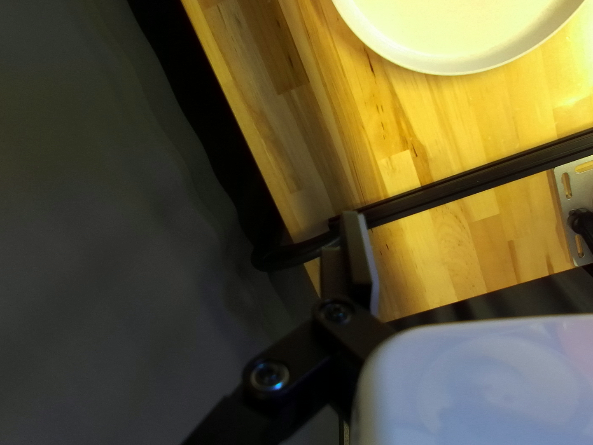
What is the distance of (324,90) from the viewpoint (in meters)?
0.435

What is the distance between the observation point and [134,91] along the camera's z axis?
49.7cm

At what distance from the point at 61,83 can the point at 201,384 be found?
32.1 cm

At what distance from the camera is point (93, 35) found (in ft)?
1.529

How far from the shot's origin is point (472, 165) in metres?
0.453

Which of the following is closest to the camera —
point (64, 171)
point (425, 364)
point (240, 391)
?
point (425, 364)

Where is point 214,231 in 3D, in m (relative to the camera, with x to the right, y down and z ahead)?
(-0.103, 0.011, 0.552)

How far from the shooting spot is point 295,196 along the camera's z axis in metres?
0.481

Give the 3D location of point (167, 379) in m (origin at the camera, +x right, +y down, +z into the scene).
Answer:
(-0.121, 0.148, 0.412)

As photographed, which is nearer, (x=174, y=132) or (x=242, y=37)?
(x=242, y=37)

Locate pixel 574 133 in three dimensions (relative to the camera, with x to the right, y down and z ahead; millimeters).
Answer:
(278, -89, 433)

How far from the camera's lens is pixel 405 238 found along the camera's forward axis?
491 mm

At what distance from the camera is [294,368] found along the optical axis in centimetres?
9.4

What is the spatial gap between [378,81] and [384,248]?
183 mm

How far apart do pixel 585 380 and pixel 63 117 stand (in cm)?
44.0

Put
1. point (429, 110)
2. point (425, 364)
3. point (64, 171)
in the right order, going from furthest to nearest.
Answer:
point (429, 110) > point (64, 171) > point (425, 364)

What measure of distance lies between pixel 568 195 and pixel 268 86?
1.093ft

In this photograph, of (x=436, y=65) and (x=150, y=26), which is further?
(x=150, y=26)

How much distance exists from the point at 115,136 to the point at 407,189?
1.018 ft

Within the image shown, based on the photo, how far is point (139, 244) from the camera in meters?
0.438

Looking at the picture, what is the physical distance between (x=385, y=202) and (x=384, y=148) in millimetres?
58

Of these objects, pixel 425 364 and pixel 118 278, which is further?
pixel 118 278

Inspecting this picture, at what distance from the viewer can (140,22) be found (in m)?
0.527
